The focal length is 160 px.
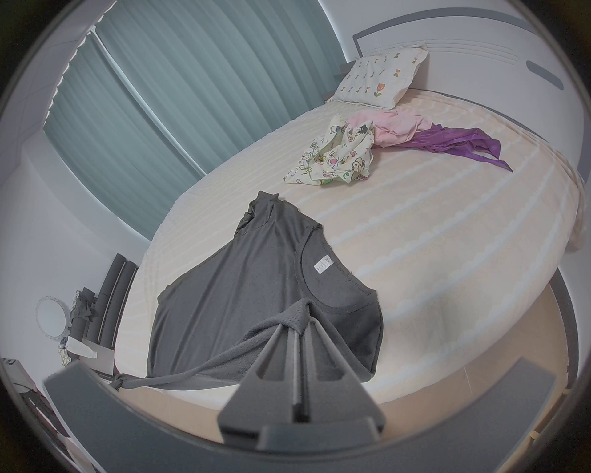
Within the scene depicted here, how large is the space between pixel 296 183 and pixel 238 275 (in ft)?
0.99

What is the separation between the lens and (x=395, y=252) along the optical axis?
227 mm

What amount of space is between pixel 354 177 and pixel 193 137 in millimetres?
1646

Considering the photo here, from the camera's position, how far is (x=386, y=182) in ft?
1.03

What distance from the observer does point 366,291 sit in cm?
21.2

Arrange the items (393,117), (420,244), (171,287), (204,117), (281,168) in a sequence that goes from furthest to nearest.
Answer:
(204,117) → (281,168) → (171,287) → (393,117) → (420,244)

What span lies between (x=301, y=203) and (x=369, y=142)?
219mm

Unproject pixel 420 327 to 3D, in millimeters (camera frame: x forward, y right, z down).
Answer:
(154, 159, 115)

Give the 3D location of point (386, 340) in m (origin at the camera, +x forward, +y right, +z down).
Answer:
(0.165, 0.116, 0.132)

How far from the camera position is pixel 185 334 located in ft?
0.98

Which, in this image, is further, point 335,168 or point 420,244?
point 335,168

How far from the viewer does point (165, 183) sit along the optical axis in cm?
145.6

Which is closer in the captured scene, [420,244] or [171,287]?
[420,244]

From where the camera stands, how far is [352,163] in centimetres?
31.1

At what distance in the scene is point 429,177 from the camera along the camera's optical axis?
26.8cm

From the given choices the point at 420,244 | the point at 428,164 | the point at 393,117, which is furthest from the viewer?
the point at 393,117

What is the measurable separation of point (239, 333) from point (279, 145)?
851 mm

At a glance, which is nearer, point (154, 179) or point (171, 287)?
point (171, 287)

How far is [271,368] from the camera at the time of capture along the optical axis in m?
0.05

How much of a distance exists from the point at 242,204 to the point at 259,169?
24.0 cm

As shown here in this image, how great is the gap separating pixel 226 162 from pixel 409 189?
1297 millimetres

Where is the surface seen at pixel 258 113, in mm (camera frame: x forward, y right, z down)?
(1223, -339, -1135)

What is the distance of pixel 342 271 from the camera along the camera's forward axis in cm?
24.8
